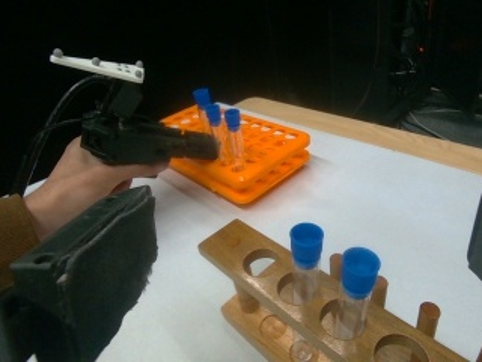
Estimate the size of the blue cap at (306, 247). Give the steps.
True size ≈ 2.1 cm
Endpoints: (306, 223), (306, 267)
Apparent size = 267 − 223 = 44 px
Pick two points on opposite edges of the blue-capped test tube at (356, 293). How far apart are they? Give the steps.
True size ≈ 1.3 cm
Endpoints: (339, 291), (369, 295)
Apparent size = √((369 − 339)² + (295 − 291)²) = 30 px
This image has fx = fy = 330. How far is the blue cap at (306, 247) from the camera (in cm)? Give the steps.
Distance = focal length × true size / apparent size = 330 × 2.1 / 44 = 15.8 cm
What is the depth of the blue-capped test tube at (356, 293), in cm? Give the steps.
Distance = focal length × true size / apparent size = 330 × 1.3 / 30 = 14.3 cm
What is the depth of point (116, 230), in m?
0.07
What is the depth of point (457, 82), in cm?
163.5
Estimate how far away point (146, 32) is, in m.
1.11
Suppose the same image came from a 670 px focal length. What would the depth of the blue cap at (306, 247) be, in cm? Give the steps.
Distance = focal length × true size / apparent size = 670 × 2.1 / 44 = 32.0 cm
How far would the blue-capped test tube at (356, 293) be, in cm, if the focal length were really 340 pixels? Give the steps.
Distance = focal length × true size / apparent size = 340 × 1.3 / 30 = 14.7 cm
